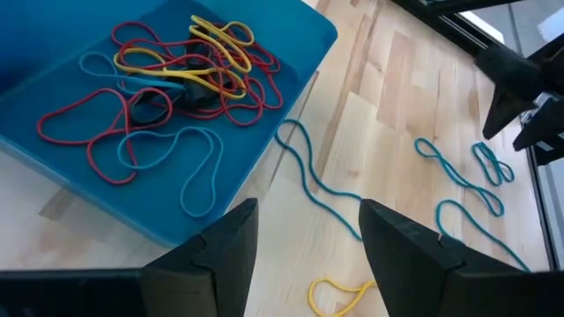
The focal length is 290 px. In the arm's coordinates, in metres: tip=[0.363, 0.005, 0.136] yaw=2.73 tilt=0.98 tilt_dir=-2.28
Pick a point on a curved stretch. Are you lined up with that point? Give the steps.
Curved stretch: pixel (480, 149)
Going straight down, the gripper lands at: (227, 274)
Gap right in the picture ≈ 0.345 m
Gap up in the picture ≈ 0.192 m
Picture right, in the arm's axes = (cos(yaw), sin(yaw)) = (cos(2.73), sin(2.73)) = (-0.916, 0.400)
Picture up, in the arm's axes = (-sin(yaw), cos(yaw)) = (-0.400, -0.916)
Move = gap right * picture right + gap up * picture up = 0.345 * (-0.916, 0.400) + 0.192 * (-0.400, -0.916) = (-0.393, -0.038) m
New position = tip + move = (0.363, 0.005) + (-0.393, -0.038) = (-0.030, -0.033) m
Length of the move = sqrt((-0.393)^2 + (-0.038)^2) = 0.395 m
Lined up (within 0.02 m)? 0.395 >= 0.02, so no
